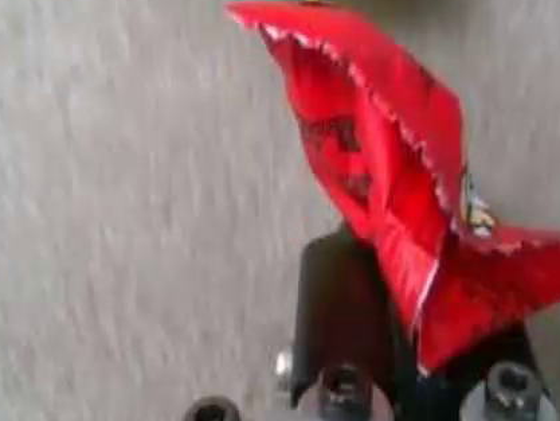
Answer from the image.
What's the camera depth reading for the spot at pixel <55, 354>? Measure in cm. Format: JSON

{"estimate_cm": 15.6}

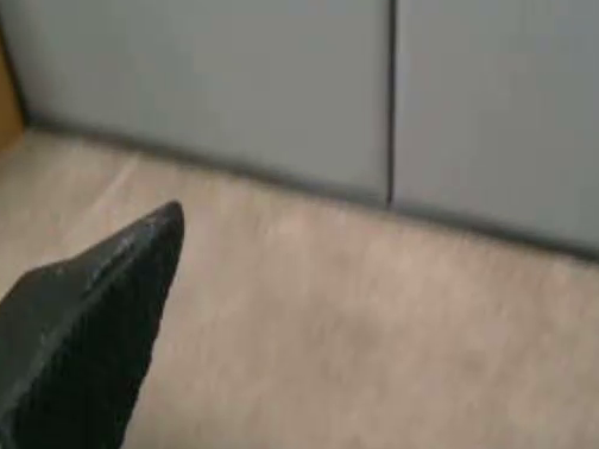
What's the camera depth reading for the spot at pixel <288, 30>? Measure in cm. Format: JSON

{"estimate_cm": 68.9}

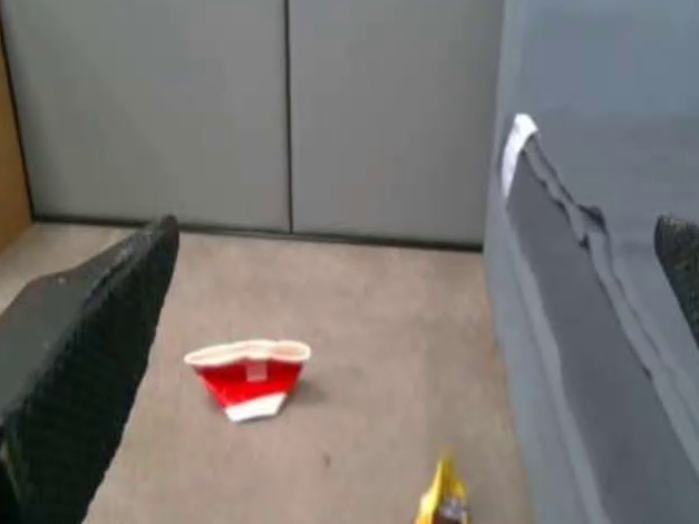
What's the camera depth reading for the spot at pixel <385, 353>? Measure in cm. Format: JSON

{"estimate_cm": 91.7}

